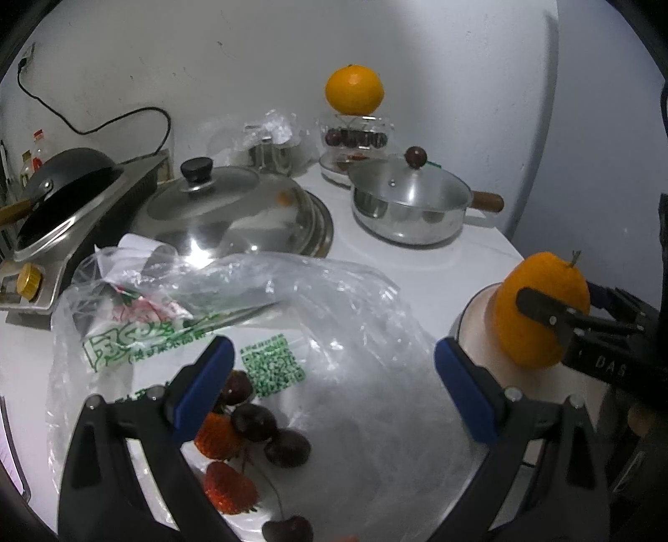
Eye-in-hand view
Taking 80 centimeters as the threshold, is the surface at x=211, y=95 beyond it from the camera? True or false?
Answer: False
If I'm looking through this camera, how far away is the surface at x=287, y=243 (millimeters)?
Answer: 278 millimeters
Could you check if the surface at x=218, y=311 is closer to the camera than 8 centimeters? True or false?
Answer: False
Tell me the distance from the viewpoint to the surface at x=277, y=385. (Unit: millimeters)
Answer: 175 millimeters
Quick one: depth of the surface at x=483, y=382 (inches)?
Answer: 2.8 inches
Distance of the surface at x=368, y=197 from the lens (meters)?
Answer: 0.282 meters
